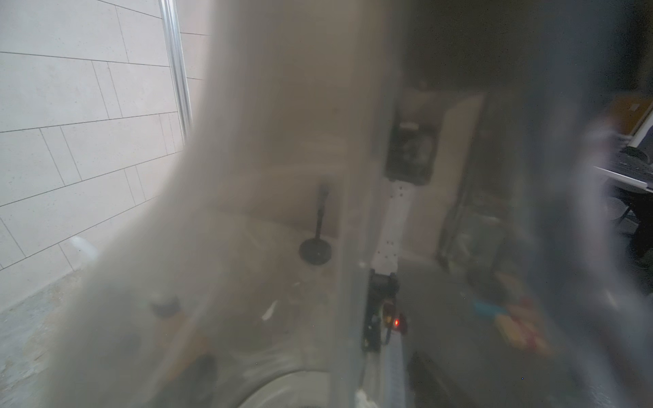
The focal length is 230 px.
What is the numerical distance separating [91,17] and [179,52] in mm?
212

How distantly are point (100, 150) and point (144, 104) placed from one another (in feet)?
0.579

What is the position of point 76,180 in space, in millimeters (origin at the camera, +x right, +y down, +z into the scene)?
(-597, -80, 566)

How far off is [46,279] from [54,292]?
0.186 feet

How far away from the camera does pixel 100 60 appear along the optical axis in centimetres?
55.4

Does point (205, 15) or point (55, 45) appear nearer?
point (55, 45)

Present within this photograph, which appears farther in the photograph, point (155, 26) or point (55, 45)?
point (155, 26)

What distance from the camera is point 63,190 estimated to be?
54.7cm

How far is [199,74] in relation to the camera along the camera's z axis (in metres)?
0.736

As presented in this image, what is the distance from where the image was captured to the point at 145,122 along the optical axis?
69.3cm

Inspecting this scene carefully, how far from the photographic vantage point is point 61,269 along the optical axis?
563 mm

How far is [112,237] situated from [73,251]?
9.0cm

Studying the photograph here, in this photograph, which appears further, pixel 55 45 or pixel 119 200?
pixel 119 200

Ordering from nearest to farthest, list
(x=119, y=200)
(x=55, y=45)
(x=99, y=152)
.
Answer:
(x=55, y=45) → (x=99, y=152) → (x=119, y=200)

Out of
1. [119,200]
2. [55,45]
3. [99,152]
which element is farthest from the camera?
[119,200]

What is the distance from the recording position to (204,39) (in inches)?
27.12

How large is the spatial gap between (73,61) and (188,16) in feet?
1.044

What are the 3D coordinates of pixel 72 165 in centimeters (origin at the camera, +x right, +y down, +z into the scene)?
(-59.1, -11.1, 55.2)

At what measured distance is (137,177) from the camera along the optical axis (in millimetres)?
710

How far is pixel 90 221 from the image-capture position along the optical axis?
616mm

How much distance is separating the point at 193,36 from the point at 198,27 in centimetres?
3.2

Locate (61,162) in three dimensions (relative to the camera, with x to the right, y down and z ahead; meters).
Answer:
(-0.596, -0.114, 0.531)

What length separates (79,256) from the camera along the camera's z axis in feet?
2.000
